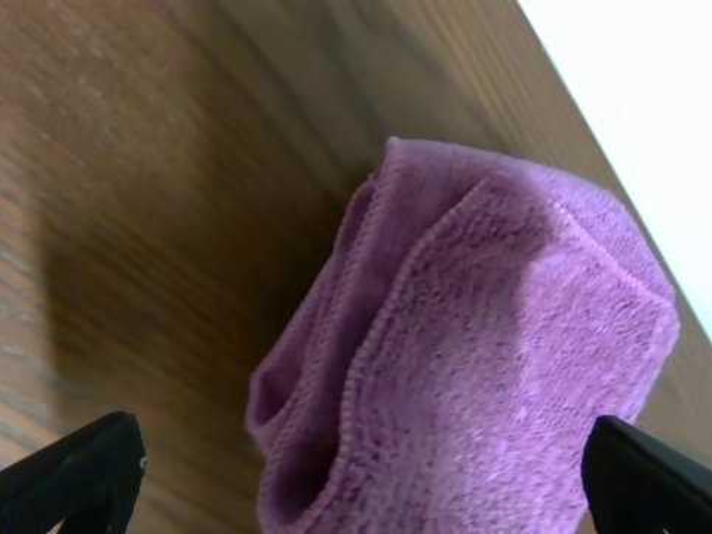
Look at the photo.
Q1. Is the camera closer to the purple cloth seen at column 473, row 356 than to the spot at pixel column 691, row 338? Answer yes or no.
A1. yes

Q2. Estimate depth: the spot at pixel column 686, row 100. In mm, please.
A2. 267

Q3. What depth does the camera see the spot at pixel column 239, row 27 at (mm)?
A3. 167

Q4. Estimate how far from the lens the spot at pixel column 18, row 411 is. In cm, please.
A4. 13.4

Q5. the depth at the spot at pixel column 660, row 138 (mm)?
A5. 288

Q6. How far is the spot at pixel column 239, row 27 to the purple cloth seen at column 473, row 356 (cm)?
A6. 13.6

